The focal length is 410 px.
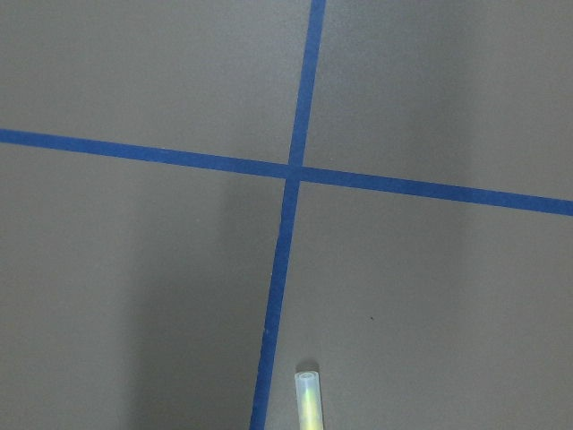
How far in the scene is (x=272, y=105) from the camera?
0.291 meters

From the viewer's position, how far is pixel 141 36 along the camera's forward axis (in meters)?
0.297

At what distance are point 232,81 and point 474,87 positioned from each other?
0.553 ft

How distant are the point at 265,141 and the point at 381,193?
0.291 feet

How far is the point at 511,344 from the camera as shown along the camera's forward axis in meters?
0.276

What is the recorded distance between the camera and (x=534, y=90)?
0.283 m

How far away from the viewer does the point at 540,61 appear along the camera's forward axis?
0.283 m

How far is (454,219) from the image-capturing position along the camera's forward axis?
281 mm

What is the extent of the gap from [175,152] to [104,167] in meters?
0.053

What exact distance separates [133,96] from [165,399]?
0.702 ft

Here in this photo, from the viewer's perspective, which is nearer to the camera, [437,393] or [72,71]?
[437,393]

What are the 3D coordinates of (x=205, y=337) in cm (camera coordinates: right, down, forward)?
(-5.6, 8.6, 28.6)

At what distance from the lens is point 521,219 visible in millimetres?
279

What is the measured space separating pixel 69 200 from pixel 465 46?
0.299m

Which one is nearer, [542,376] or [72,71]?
[542,376]

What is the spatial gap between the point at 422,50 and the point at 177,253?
0.221m

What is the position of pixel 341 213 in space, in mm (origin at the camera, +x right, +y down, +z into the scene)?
(38, 0, 285)

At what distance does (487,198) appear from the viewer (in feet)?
0.922

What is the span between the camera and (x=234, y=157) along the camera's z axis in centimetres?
29.0

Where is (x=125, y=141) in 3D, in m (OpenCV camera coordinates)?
(-0.115, -0.051, 0.294)
